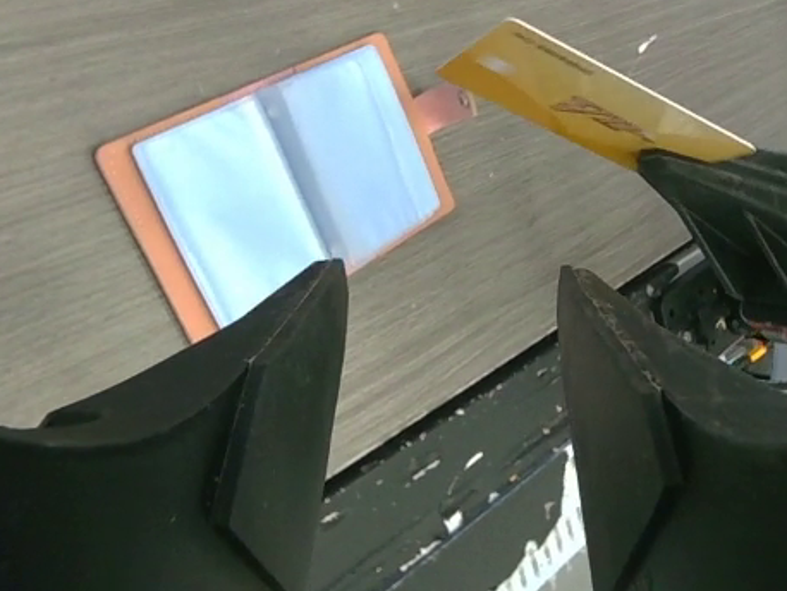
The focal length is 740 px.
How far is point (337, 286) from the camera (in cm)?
13.6
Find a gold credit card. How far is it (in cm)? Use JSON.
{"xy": [519, 71], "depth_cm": 21.9}
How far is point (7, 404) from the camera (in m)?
0.28
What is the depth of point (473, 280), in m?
0.43
